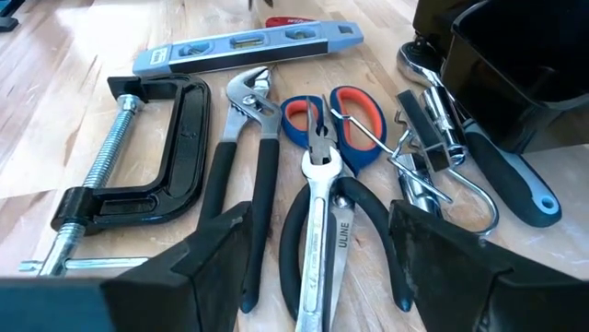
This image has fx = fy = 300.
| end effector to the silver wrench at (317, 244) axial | 3.7 cm |
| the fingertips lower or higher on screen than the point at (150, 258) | Higher |
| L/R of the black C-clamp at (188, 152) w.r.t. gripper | Left |
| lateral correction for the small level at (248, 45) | Left |
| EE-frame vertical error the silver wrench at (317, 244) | 3.9 cm down |
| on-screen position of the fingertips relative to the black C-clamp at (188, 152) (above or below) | Below |
